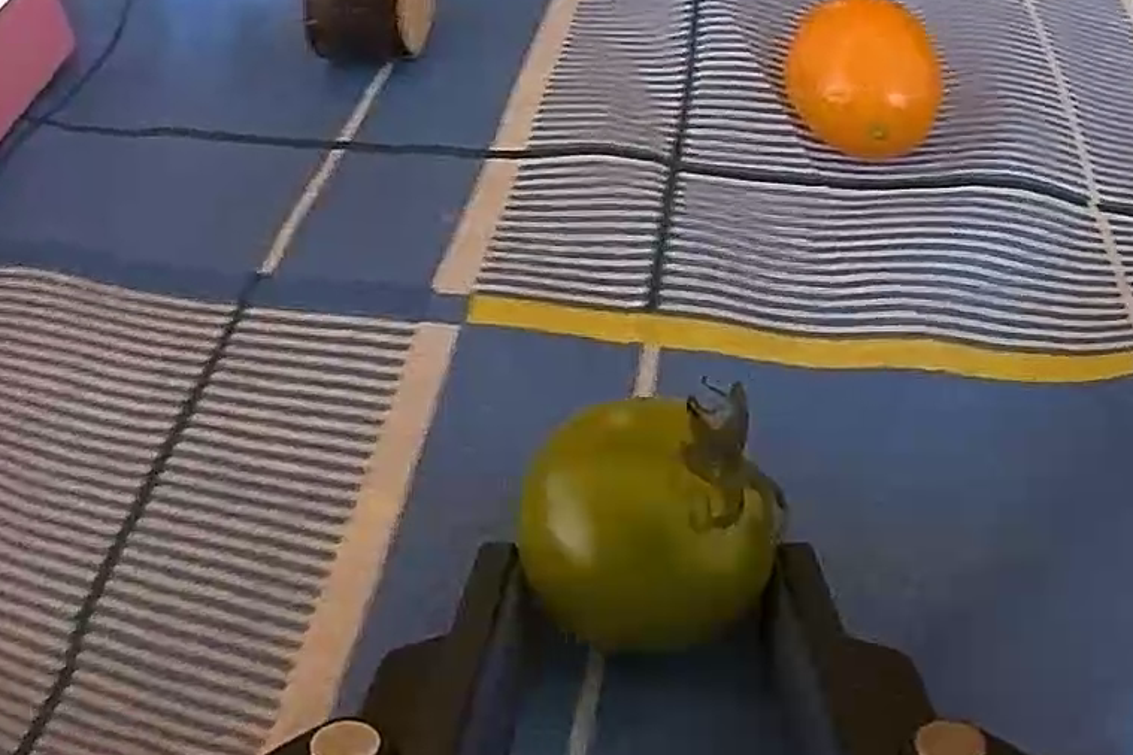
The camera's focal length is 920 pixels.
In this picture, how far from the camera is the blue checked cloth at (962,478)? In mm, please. 140 millimetres
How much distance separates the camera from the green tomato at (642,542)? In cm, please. 10.4 centimetres
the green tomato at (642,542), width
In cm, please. 3.3 centimetres
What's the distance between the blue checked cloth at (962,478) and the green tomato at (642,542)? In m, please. 0.063 metres
